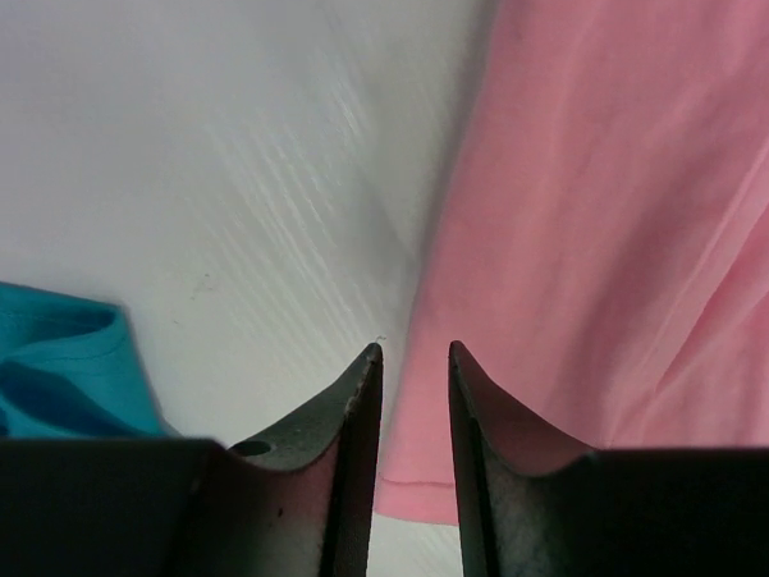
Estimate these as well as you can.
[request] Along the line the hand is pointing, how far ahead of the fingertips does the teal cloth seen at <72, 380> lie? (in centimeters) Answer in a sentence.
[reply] Looking down the gripper's axis, the fingertips are behind the teal cloth seen at <72, 380> by 1.2 cm.
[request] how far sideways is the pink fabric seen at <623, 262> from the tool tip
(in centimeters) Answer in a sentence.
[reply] The left/right displacement of the pink fabric seen at <623, 262> relative to the tool tip is 6.8 cm to the right.
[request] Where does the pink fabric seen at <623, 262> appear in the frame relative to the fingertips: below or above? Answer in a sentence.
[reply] In the frame, the pink fabric seen at <623, 262> is above the fingertips.
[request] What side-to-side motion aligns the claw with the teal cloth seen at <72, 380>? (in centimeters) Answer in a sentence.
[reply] Measured sideways from the fingers, the position of the teal cloth seen at <72, 380> is 12.7 cm to the left.
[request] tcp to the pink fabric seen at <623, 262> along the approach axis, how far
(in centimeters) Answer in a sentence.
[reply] The fingertips would come level with the pink fabric seen at <623, 262> after a forward move of 2.8 cm.
